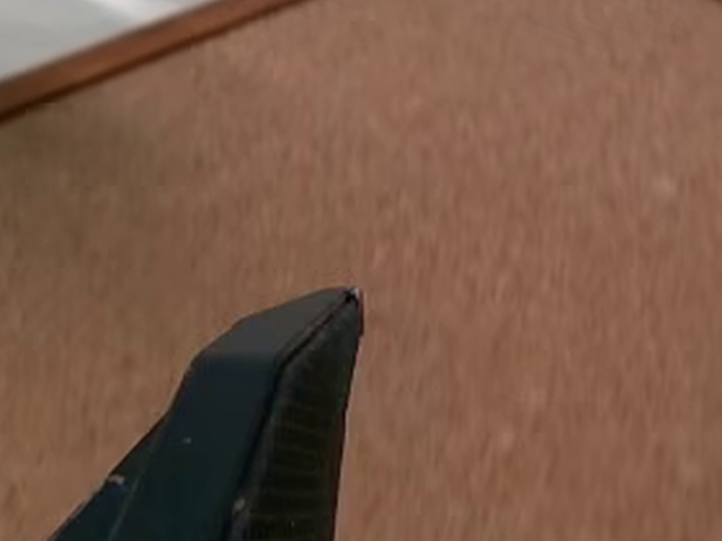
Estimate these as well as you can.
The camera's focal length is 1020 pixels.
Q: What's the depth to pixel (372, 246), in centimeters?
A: I'd say 24.2cm.
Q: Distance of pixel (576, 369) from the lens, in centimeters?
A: The camera is 20.8cm from pixel (576, 369).
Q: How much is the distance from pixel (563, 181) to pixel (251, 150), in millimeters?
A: Straight line: 83mm.
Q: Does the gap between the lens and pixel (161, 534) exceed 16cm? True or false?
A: False
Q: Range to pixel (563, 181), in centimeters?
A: Estimated at 25.1cm.
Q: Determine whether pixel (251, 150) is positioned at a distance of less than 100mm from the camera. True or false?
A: False
